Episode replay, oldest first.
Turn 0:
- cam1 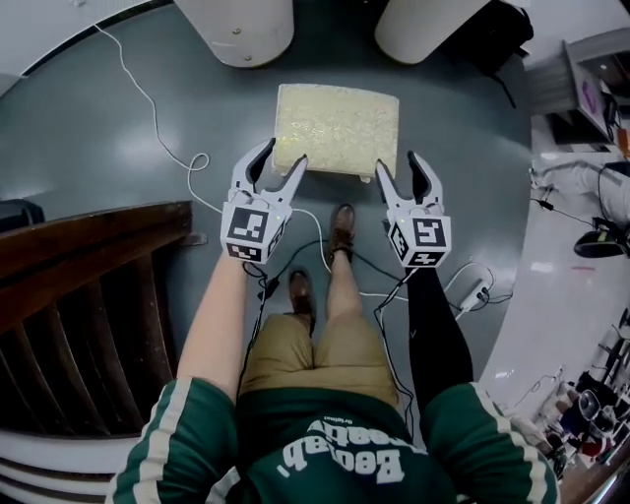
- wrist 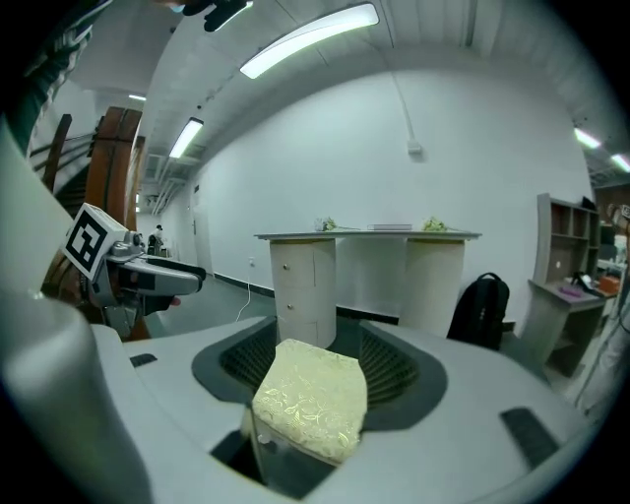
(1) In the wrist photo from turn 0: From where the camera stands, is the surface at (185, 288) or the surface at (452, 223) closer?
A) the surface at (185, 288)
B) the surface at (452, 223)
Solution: A
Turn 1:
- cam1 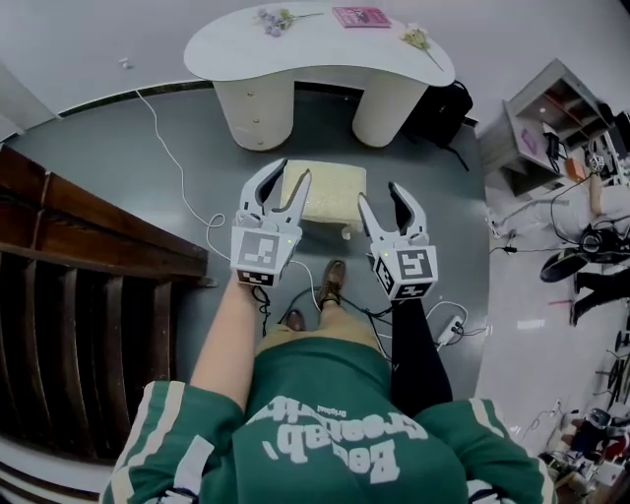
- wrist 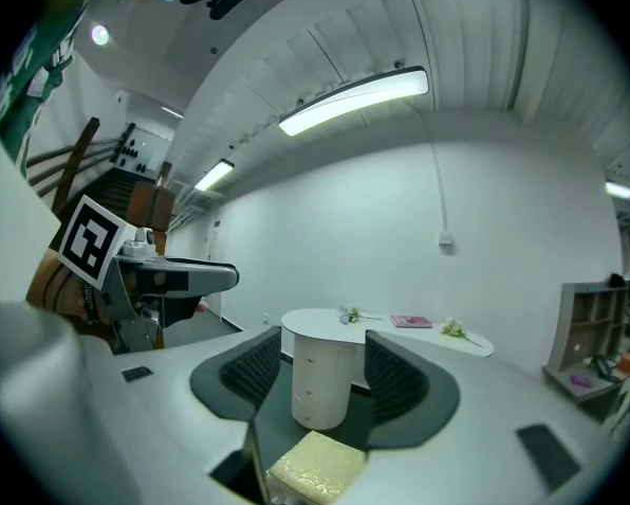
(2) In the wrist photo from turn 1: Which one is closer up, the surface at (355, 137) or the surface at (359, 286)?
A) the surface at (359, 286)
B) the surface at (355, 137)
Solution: A
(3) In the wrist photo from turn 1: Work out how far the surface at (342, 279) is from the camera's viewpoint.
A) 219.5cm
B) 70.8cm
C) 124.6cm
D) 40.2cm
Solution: C
